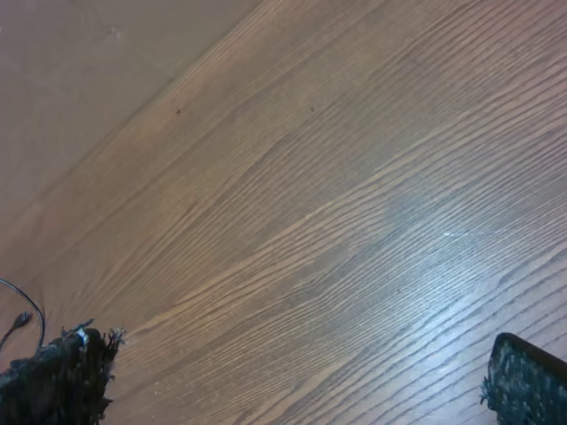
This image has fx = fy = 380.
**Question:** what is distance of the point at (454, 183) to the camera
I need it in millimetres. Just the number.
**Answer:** 382

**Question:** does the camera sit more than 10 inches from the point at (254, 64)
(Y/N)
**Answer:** Y.

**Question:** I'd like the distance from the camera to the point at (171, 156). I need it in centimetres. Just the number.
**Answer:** 62.1

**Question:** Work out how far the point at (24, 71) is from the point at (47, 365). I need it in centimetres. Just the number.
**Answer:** 66.7

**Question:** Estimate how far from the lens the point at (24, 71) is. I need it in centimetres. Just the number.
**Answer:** 59.3

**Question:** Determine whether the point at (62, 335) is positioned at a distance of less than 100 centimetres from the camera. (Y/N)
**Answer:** Y.

